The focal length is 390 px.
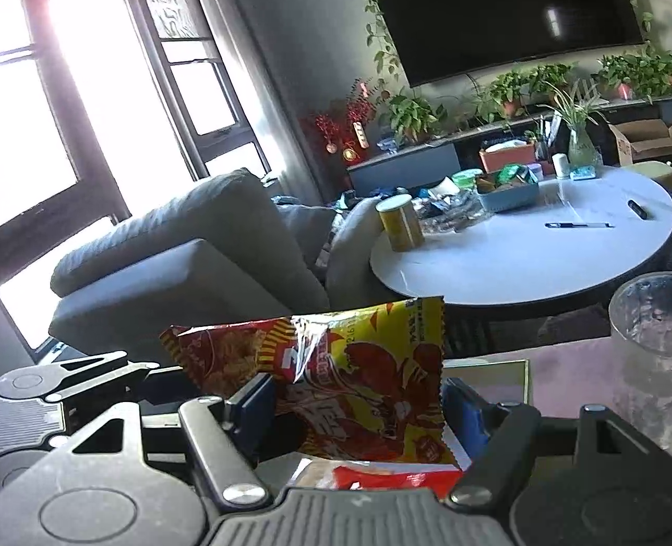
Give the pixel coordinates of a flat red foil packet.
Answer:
[396, 477]

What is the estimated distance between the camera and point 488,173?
1.023 metres

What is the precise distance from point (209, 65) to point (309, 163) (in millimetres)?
884

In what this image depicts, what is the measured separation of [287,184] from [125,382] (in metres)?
2.158

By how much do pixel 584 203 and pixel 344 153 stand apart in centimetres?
170.2

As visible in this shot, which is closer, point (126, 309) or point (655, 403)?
point (655, 403)

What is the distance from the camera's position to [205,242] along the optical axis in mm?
524

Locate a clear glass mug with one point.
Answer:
(668, 354)

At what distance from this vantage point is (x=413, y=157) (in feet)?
7.037

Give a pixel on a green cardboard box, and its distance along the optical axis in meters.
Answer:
[526,376], 0.221 meters

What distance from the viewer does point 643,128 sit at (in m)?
1.495

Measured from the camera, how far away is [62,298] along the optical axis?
0.690 meters

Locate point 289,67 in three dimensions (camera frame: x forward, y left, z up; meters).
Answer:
(2.253, 0.313, 1.337)

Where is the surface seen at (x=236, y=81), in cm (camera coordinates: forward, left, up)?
(203.6, 59.9, 113.3)

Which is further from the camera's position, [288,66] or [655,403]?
[288,66]

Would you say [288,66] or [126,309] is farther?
[288,66]

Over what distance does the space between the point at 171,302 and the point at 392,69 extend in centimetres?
211.7

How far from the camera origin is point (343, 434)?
134 millimetres

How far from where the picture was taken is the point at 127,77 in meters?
1.462

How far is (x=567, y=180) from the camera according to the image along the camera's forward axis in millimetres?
888
